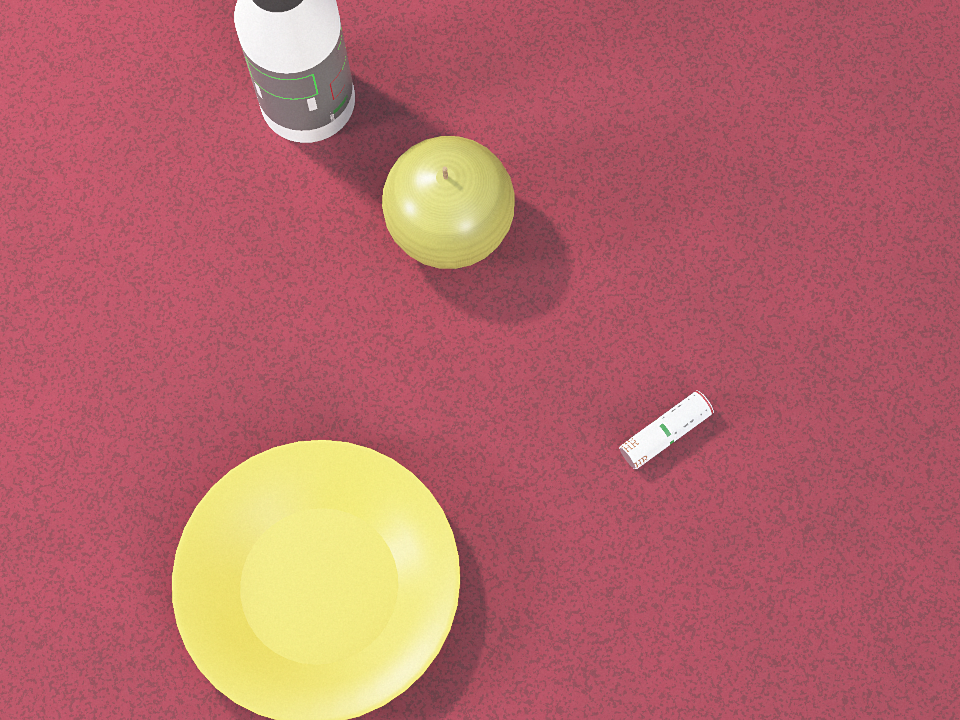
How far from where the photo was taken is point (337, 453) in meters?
0.96

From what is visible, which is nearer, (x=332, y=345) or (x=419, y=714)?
(x=419, y=714)

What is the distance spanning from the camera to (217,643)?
93.3cm

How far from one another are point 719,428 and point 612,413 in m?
0.06

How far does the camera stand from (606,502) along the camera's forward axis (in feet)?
3.16

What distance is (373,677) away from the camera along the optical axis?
92.6cm

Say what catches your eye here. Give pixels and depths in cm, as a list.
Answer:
- plate (315, 581): 95.1 cm

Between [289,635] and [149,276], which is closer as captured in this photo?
[289,635]

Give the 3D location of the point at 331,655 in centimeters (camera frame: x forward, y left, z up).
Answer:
(93.9, 7.3, -14.6)

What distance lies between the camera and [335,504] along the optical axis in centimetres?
96.3

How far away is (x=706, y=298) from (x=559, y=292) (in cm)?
7.7

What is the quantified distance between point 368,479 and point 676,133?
0.835 feet

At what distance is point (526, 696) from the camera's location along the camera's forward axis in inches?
36.77

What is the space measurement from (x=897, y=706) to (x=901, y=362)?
0.581 feet

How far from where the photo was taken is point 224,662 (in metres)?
0.93

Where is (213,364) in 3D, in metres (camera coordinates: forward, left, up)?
(0.995, 0.139, -0.002)

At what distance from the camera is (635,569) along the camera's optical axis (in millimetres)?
953

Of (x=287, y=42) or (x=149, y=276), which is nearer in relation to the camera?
(x=287, y=42)
